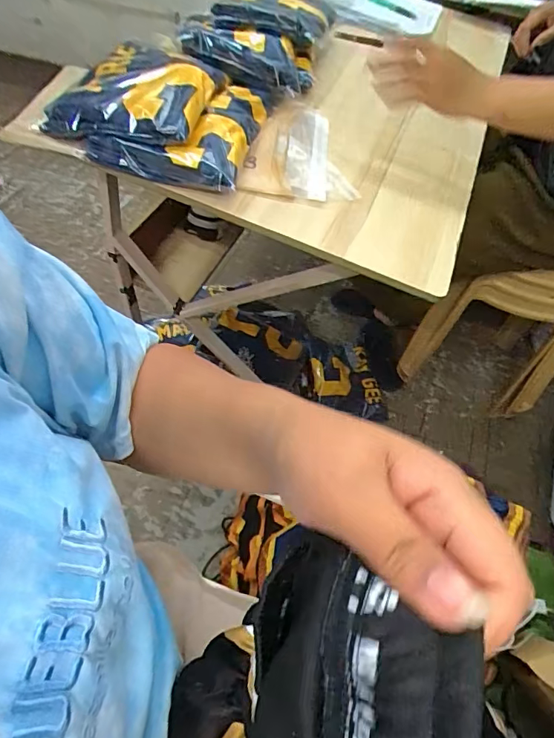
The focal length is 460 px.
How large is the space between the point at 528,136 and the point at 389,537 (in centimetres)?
68.7

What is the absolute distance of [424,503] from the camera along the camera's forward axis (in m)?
0.17

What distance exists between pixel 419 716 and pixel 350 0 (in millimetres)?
1064

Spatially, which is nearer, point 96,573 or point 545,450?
point 96,573

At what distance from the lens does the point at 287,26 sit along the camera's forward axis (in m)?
0.71

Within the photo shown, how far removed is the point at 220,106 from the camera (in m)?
0.63

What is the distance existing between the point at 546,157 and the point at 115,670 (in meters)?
0.79

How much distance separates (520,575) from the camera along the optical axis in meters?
0.15

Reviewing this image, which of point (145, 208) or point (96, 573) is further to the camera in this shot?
point (145, 208)

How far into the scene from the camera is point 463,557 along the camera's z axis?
0.15m

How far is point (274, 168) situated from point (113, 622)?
576 mm

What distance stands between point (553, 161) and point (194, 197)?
0.52 metres

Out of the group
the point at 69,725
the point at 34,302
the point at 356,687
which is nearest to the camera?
the point at 356,687

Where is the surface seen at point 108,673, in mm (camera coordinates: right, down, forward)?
(-81, 146, 222)

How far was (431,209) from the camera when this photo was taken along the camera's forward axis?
67.0cm

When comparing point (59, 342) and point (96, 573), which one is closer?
point (96, 573)

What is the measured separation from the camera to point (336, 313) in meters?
1.40

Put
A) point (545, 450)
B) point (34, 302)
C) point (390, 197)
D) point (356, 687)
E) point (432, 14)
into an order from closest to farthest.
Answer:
point (356, 687), point (34, 302), point (390, 197), point (432, 14), point (545, 450)

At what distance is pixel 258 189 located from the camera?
620 millimetres

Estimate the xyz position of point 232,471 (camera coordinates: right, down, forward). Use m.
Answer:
(-0.026, 0.060, 0.268)

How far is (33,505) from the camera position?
0.671 ft

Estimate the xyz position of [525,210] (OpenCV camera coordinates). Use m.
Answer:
(0.409, -0.261, 0.763)
